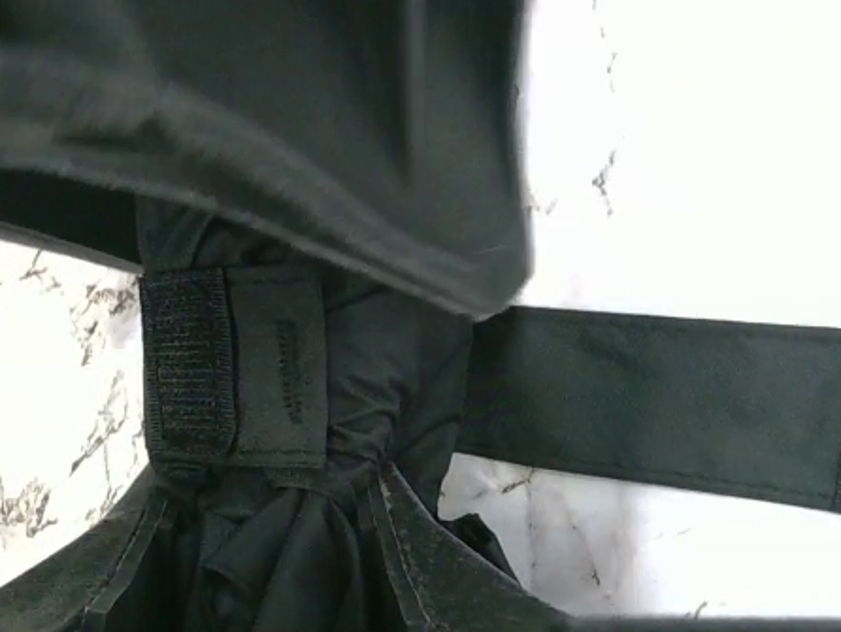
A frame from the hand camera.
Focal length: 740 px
Tell the distance of the fingers tips to the black fabric strap seen at [789, 415]. Use m.
0.091 metres.

